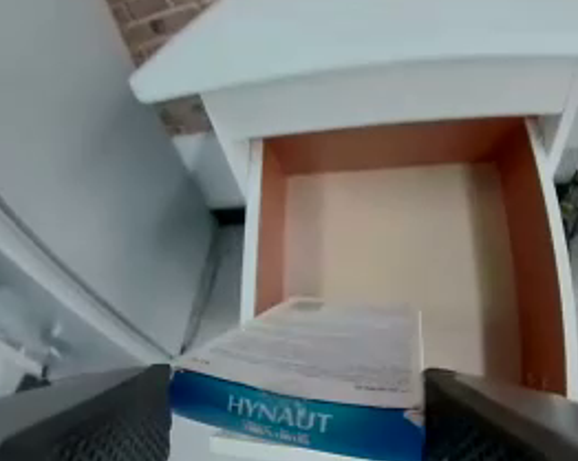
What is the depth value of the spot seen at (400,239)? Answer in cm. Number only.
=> 40.0
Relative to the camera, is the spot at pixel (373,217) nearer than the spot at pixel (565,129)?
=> Nope
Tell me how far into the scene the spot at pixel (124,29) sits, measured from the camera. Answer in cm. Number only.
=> 70.9
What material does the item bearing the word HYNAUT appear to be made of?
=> Cardboard or paper
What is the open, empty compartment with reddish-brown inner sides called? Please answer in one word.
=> Drawer
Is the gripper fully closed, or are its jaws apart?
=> Jaws apart, holding an object
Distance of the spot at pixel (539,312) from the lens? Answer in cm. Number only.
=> 28.9
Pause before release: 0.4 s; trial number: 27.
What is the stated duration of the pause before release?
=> 0.4 s
